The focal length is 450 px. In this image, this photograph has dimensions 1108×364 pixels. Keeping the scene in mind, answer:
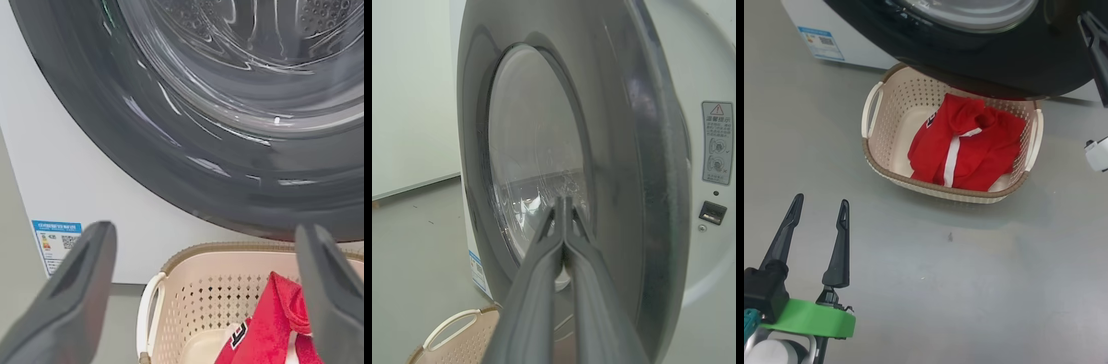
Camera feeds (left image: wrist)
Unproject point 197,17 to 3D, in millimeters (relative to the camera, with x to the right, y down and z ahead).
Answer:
(17, -163, 453)

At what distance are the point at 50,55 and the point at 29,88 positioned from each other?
0.232ft

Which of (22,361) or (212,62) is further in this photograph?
(212,62)

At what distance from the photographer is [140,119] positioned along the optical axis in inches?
17.80

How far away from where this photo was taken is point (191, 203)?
452 millimetres

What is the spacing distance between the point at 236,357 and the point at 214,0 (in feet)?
1.21

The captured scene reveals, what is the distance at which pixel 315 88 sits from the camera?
46.5cm

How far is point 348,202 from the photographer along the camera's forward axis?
1.273 feet

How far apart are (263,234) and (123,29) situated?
237mm

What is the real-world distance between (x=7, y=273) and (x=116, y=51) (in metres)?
0.43

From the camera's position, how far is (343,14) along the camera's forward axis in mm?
430

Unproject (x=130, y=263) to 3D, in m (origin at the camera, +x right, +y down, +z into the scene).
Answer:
(-0.069, 0.114, 0.619)

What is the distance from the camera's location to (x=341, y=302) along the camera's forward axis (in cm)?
7.7

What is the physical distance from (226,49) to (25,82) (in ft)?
0.69

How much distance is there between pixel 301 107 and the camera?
1.554 ft

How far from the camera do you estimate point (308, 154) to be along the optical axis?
444 mm

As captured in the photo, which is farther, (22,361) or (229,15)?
(229,15)

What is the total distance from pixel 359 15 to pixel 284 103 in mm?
112

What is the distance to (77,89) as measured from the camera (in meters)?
0.44

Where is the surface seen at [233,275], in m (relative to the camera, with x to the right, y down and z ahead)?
(0.065, 0.118, 0.556)
